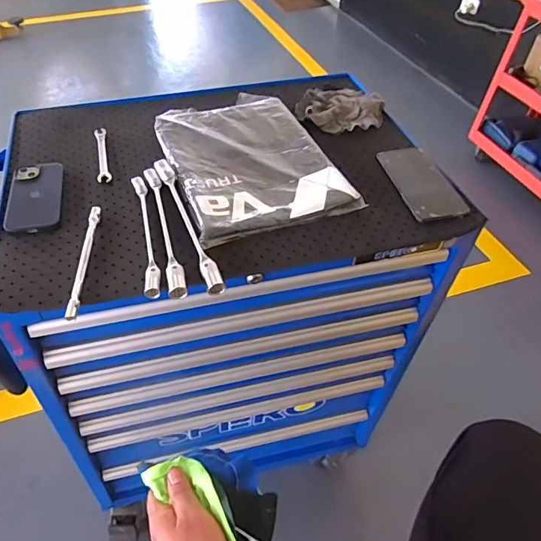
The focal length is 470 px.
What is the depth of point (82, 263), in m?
0.604
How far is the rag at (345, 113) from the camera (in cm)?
85.9
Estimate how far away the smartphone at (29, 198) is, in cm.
69.2
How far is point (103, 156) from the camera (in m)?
0.771
